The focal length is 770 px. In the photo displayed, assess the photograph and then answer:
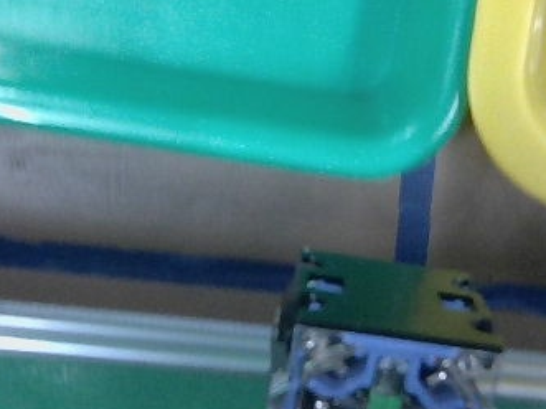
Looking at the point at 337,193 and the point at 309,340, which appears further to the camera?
the point at 337,193

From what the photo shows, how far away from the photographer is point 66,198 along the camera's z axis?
0.26 m

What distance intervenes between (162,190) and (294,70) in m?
0.06

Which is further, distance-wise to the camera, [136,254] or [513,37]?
[136,254]

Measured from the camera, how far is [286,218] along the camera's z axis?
256 millimetres

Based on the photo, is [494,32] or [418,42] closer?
[494,32]

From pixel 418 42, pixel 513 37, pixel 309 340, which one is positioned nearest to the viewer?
pixel 309 340

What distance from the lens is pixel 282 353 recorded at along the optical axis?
0.14 m

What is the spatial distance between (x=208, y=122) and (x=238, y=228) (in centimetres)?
4.6

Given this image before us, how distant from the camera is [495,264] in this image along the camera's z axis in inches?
10.08

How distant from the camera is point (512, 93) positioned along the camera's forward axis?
20.3 centimetres

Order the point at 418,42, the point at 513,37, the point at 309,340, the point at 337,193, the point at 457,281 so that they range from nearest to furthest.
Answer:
the point at 309,340 → the point at 457,281 → the point at 513,37 → the point at 418,42 → the point at 337,193

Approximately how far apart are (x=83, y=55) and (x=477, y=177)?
132 mm

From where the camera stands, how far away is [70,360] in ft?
0.72

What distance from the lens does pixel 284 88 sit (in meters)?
0.24

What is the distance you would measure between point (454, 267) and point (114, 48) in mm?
132

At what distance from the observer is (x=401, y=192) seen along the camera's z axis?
0.830ft

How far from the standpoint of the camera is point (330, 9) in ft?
0.77

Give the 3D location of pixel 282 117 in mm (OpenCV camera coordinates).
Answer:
(3, -26, 229)

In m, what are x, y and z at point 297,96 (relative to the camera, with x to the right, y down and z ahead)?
(0.008, -0.034, 0.238)

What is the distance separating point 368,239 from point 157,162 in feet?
0.24

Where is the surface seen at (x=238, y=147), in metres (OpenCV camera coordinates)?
(-0.010, -0.017, 0.225)
